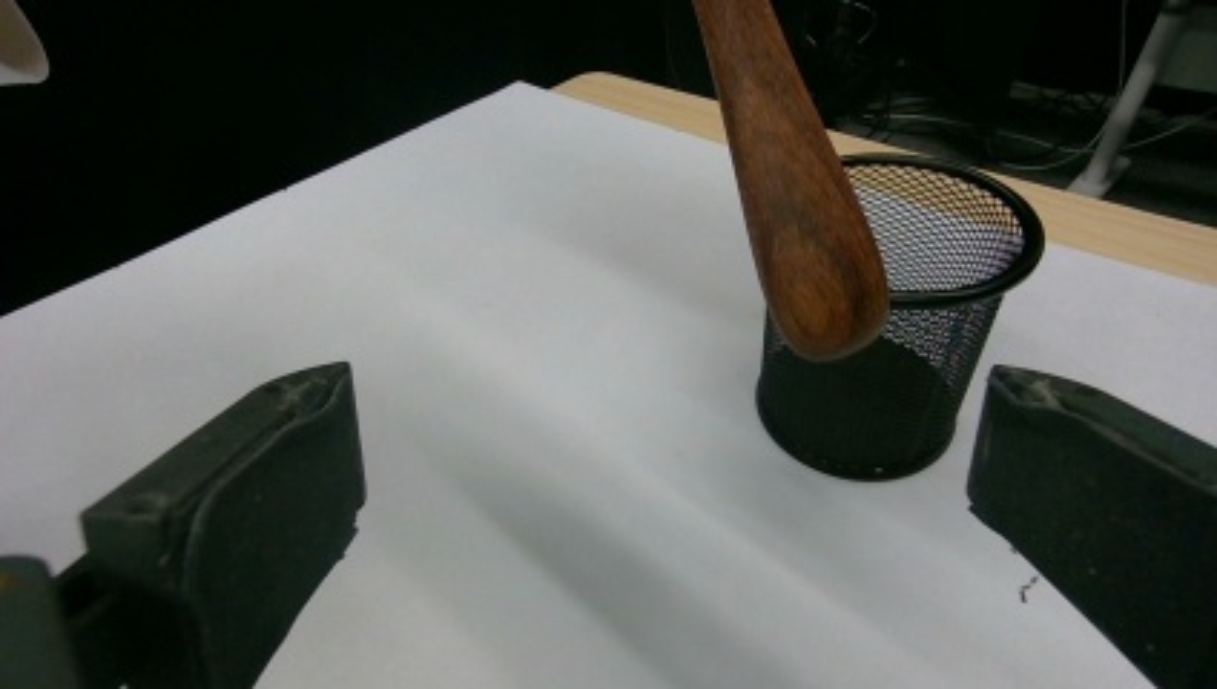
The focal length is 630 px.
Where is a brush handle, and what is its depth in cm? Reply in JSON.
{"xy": [816, 256], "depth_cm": 14.2}
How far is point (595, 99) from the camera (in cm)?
60.3
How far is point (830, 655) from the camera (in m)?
0.203
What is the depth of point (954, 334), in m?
0.194
